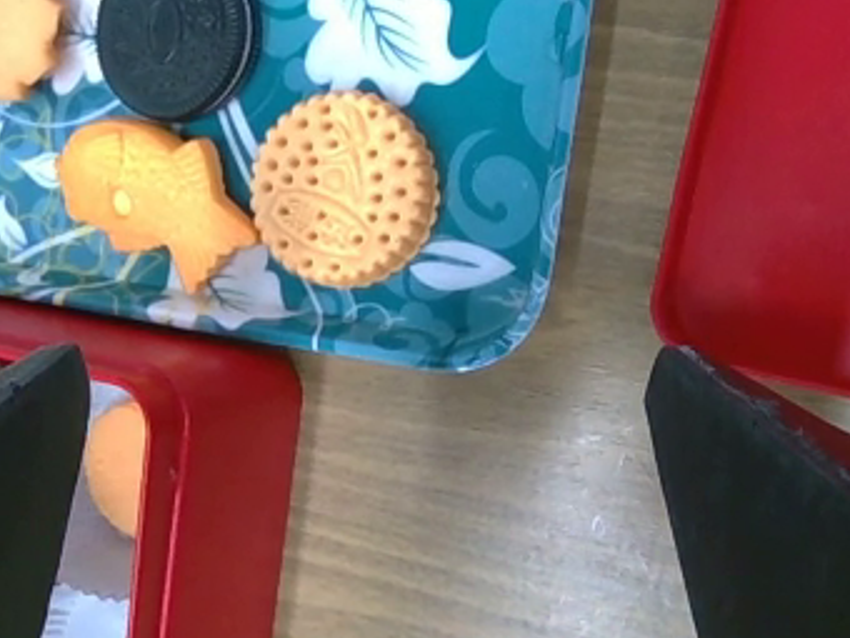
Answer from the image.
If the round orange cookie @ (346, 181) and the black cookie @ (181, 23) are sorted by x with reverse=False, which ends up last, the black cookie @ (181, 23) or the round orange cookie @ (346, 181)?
The round orange cookie.
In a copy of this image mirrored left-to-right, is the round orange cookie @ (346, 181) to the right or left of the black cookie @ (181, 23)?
Left.
